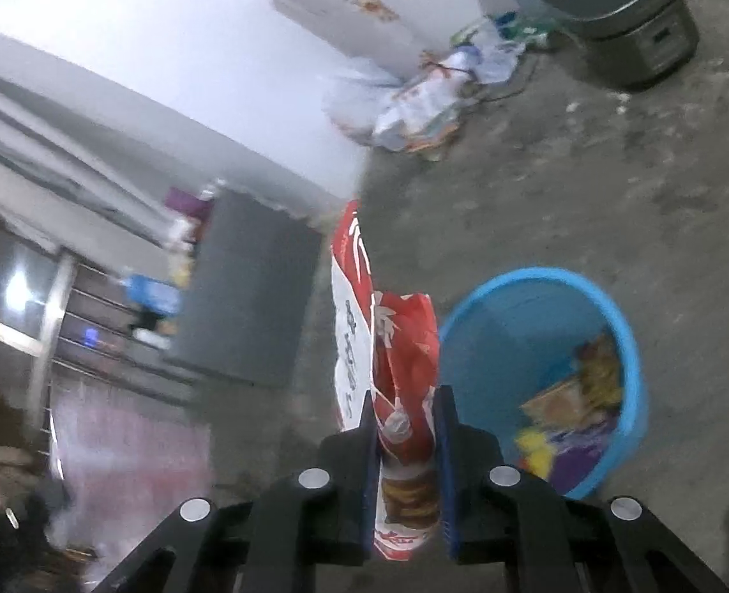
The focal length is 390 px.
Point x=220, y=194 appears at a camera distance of 116.3 cm.
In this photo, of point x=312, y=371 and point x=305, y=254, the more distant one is point x=305, y=254.
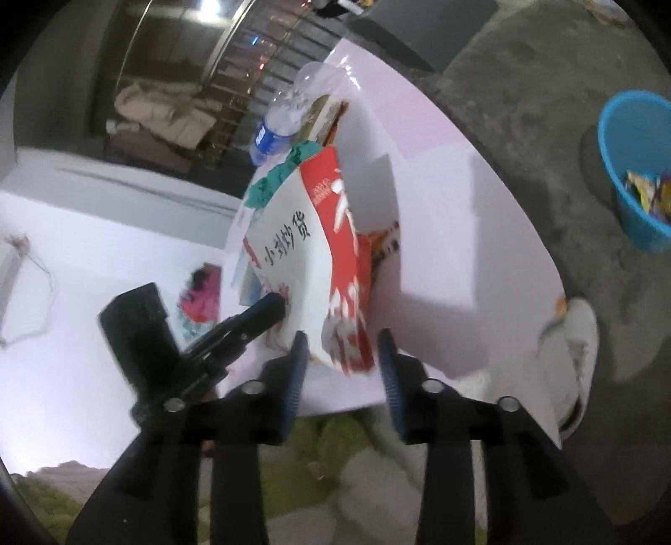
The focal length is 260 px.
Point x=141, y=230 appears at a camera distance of 108.8 cm.
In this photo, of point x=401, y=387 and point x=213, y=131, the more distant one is point x=213, y=131.
